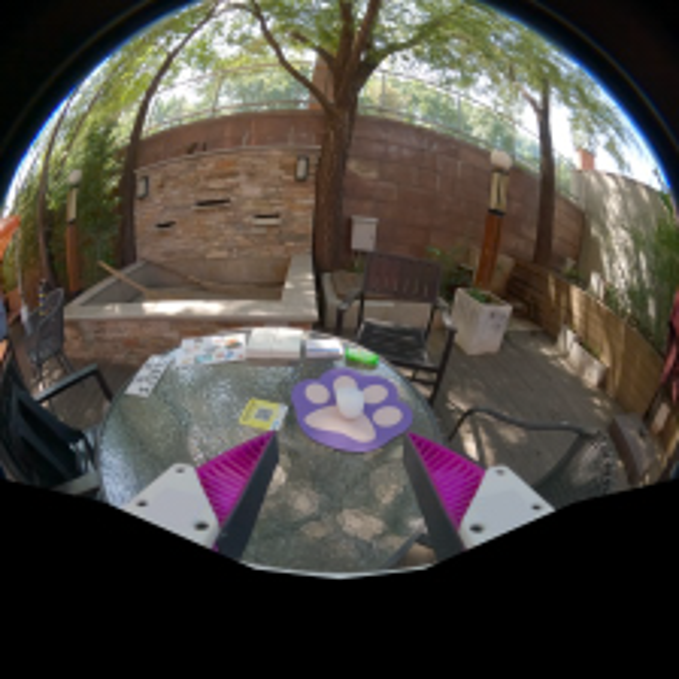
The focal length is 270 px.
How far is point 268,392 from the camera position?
596mm

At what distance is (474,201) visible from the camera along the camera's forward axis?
327.3 cm

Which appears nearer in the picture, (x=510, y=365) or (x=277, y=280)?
(x=510, y=365)

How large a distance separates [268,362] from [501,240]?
4.46 meters

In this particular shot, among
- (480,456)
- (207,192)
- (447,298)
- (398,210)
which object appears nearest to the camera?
(480,456)

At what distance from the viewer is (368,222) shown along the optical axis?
10.441 ft

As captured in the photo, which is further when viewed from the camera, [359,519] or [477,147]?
[477,147]

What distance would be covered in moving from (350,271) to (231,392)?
124.46 inches

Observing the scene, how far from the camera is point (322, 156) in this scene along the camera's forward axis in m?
2.58

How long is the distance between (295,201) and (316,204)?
0.26 meters

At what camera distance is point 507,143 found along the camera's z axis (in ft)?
8.91

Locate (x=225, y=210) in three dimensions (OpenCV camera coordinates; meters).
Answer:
(-1.417, -1.590, 2.798)

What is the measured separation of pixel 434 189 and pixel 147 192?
4038mm

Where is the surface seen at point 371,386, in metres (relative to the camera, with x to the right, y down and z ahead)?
(0.078, 0.118, 0.647)

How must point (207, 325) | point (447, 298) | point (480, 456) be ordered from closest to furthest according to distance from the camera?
point (480, 456), point (207, 325), point (447, 298)

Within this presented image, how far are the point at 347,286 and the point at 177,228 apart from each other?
2388mm

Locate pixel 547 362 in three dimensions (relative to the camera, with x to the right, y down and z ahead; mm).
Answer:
(2340, 266, 2295)

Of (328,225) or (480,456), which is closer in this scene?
(480,456)

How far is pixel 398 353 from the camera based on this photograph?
4.593 ft

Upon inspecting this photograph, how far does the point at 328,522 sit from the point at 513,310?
4.25 metres

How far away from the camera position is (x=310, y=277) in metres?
2.29

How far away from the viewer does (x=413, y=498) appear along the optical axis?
38.0 cm

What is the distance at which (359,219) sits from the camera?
315.3 cm
